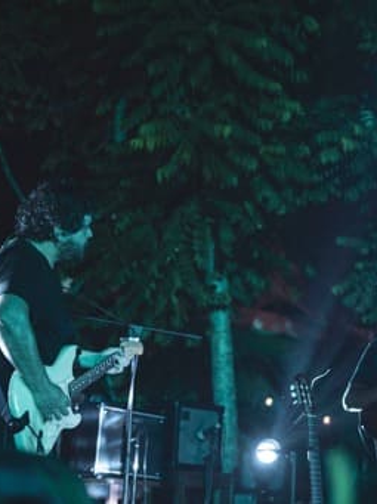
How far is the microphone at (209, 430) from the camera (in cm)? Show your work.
Edges: (195, 434), (220, 429)
Actual size across the view ≈ 25.3 cm
Size in pixels = √((220 - 195)² + (434 - 429)²) = 25 px
Focal length ≈ 870 px
Depth = focal length × actual size / size in pixels = 870 × 25.3 / 25 = 880.4 cm
